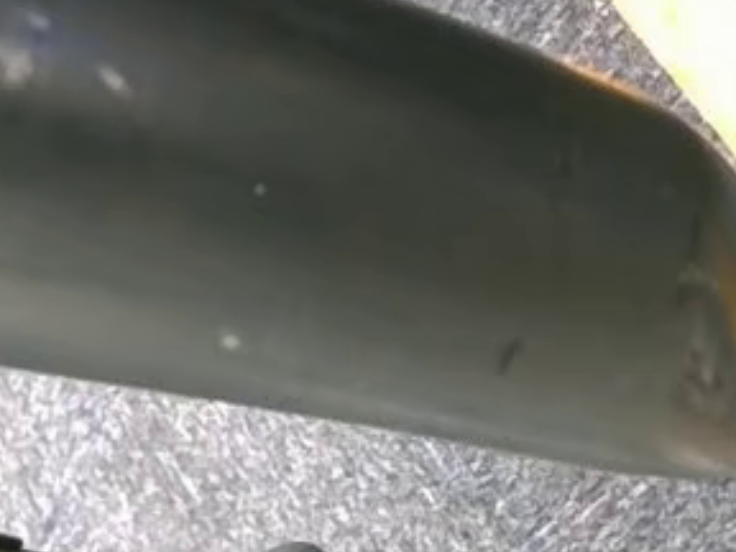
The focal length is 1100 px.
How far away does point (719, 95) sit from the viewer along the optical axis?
61.3cm

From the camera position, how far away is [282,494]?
0.92m

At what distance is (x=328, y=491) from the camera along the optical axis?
875 millimetres

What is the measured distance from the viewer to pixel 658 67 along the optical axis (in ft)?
2.10

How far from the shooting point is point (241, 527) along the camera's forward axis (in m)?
0.96
